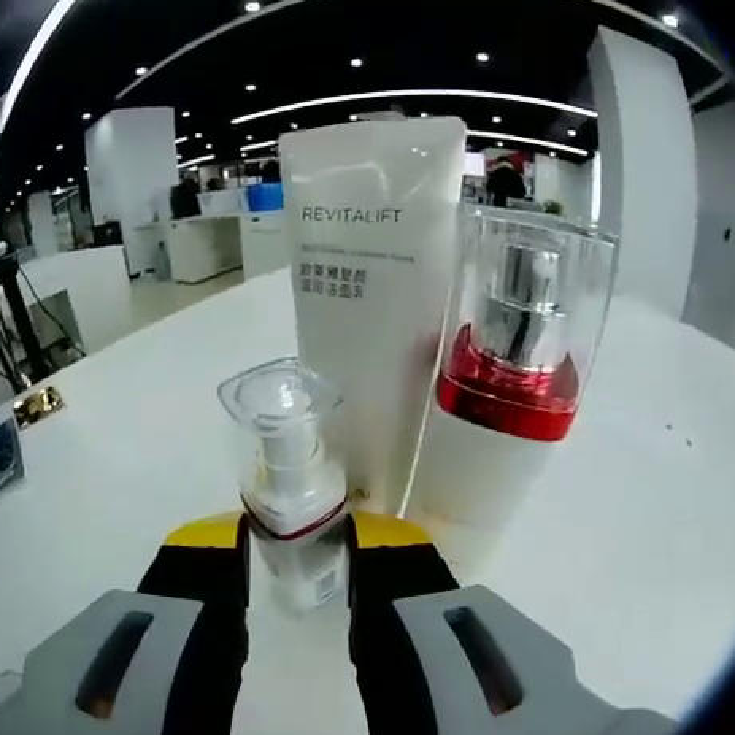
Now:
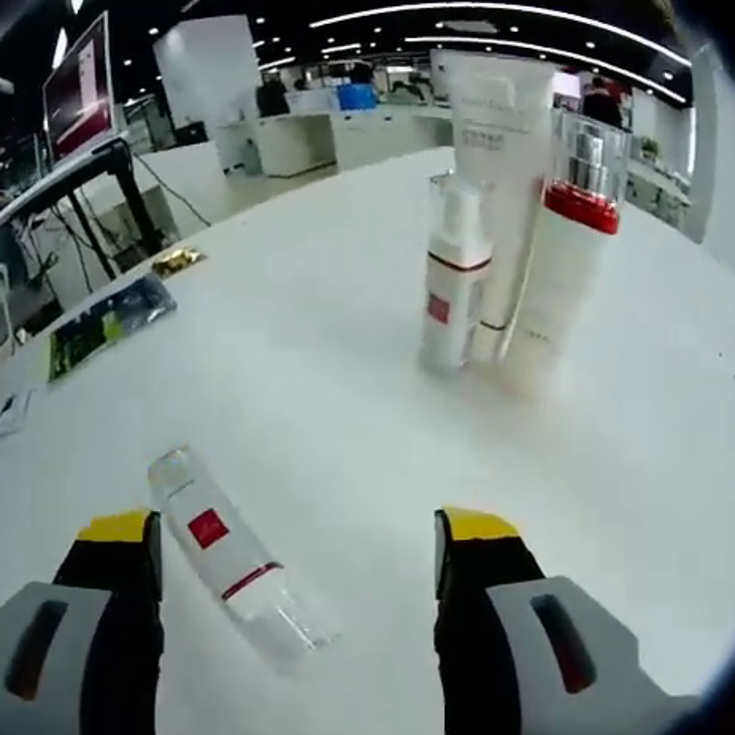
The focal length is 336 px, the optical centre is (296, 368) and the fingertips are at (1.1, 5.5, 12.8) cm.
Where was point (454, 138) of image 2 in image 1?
[295, 278]
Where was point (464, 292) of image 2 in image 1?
[293, 556]
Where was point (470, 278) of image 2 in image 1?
[298, 543]
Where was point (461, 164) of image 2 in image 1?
[301, 324]
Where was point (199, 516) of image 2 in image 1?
out of view
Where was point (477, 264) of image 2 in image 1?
[308, 525]
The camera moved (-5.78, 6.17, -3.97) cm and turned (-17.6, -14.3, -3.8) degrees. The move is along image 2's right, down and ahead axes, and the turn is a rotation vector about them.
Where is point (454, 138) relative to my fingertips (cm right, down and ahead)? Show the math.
Same point in image 1: (295, 278)
Lens distortion: too large to triangulate
Depth by eye ≈ 13.4 cm
Right of the camera ≈ 8.5 cm
Down from the camera ≈ -12.3 cm
From the fingertips = (right, down, depth) - fingertips = (8.5, -12.3, 13.4) - (1.1, 5.5, 12.8) = (7.4, -17.8, 0.6) cm
Would closing now pinch that exact spot? no
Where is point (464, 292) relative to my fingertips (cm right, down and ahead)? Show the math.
Same point in image 1: (293, 556)
Lens distortion: too large to triangulate
Depth by eye ≈ 15.2 cm
Right of the camera ≈ 8.5 cm
Down from the camera ≈ -3.8 cm
From the fingertips = (right, down, depth) - fingertips = (8.5, -3.8, 15.2) - (1.1, 5.5, 12.8) = (7.4, -9.3, 2.4) cm
Would closing now pinch that exact spot? no
